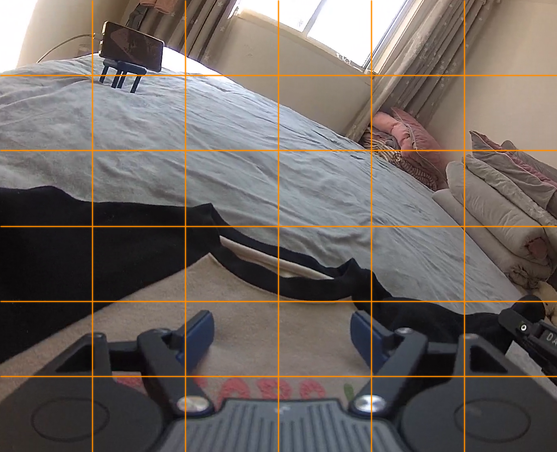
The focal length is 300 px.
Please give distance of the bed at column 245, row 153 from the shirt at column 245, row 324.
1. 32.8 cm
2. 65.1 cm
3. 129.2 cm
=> 1.
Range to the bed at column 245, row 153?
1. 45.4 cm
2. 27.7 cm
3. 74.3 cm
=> 1.
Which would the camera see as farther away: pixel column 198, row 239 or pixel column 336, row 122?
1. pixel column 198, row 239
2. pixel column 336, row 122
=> 2.
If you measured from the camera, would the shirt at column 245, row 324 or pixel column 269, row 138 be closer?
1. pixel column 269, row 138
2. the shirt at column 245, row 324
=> 2.
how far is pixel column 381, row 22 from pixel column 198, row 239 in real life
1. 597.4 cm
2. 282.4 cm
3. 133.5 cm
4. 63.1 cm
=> 2.
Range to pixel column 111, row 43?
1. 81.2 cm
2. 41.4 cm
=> 2.
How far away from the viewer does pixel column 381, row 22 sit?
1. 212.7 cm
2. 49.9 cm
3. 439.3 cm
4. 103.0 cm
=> 1.
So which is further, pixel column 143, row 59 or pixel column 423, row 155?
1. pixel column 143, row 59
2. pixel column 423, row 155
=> 2.
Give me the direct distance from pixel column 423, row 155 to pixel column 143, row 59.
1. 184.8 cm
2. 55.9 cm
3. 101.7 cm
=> 1.
